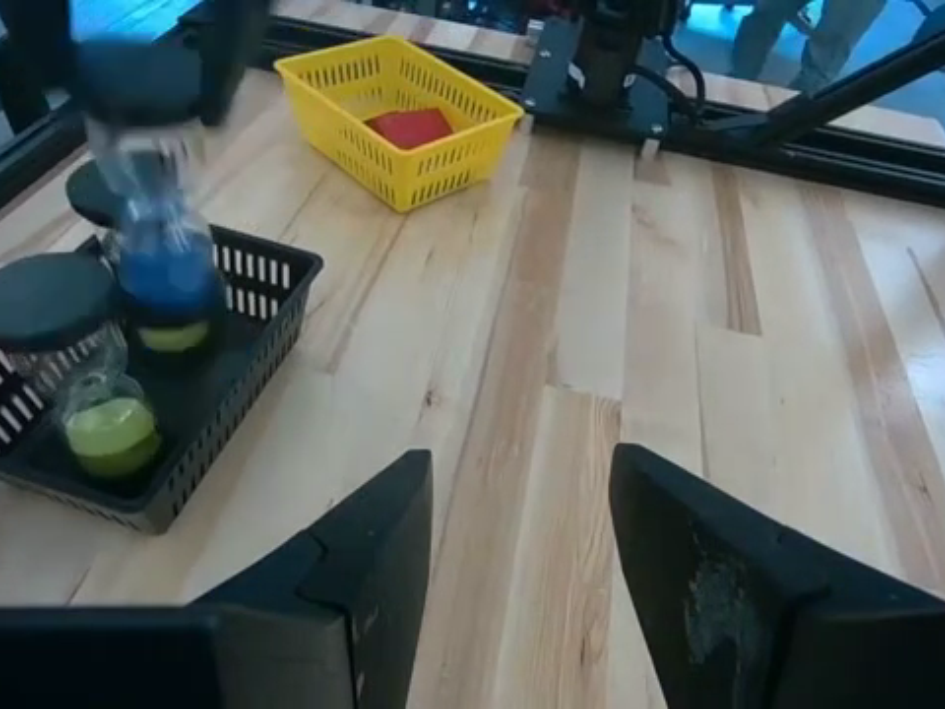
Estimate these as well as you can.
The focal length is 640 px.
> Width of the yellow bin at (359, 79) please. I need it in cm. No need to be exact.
17
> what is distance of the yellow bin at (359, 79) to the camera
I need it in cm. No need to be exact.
52
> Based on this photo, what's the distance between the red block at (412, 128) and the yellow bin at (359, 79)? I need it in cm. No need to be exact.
8
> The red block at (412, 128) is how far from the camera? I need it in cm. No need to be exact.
47
